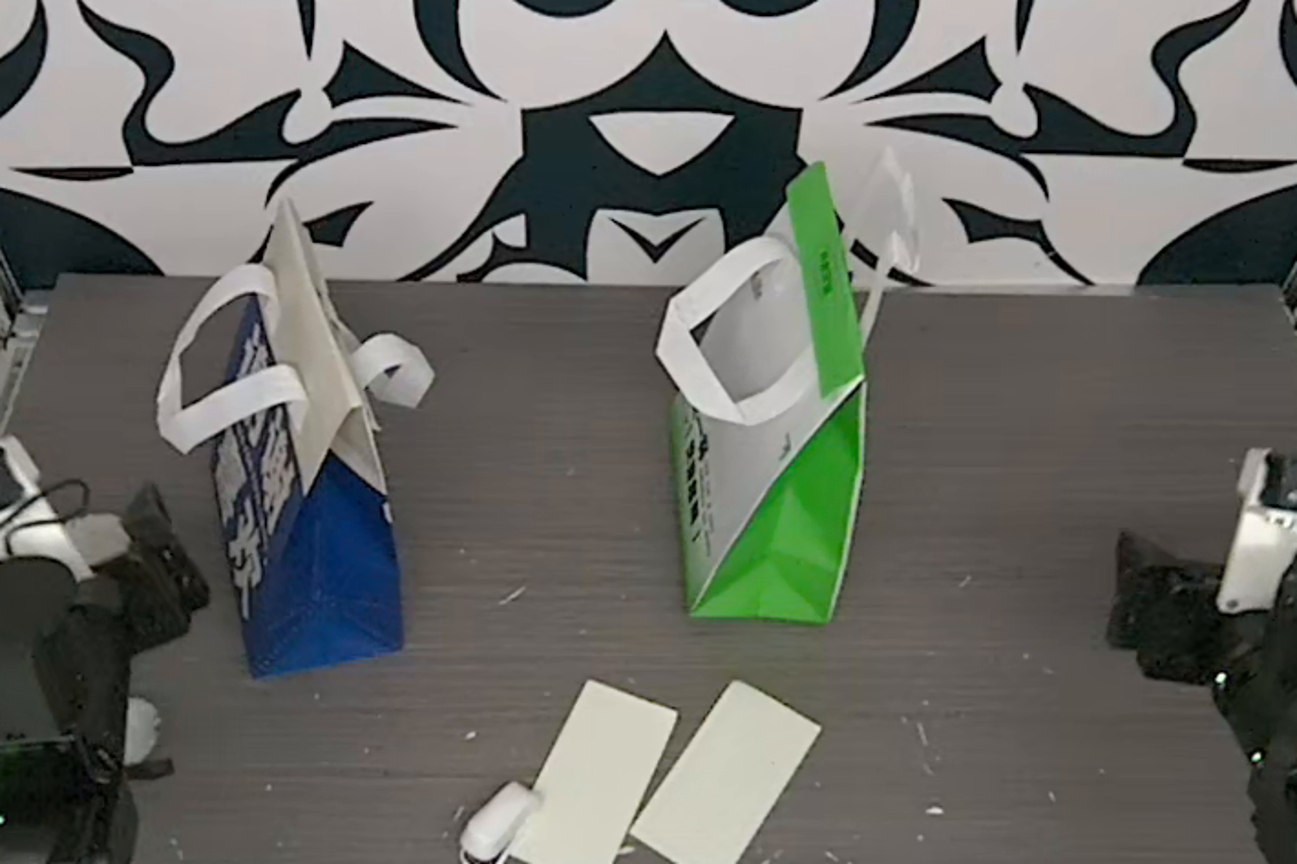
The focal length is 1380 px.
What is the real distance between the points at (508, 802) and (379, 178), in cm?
54.4
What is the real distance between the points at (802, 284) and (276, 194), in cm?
51.5
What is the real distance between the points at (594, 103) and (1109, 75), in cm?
41.5
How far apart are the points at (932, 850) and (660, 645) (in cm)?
23.5
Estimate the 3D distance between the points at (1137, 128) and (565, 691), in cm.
66.2
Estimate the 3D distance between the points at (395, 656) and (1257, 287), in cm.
85.4
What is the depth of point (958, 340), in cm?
122.3
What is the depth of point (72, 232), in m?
1.214
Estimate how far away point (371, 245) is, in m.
1.231
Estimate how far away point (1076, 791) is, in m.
0.931
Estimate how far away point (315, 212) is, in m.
1.203
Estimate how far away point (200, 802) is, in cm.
94.3
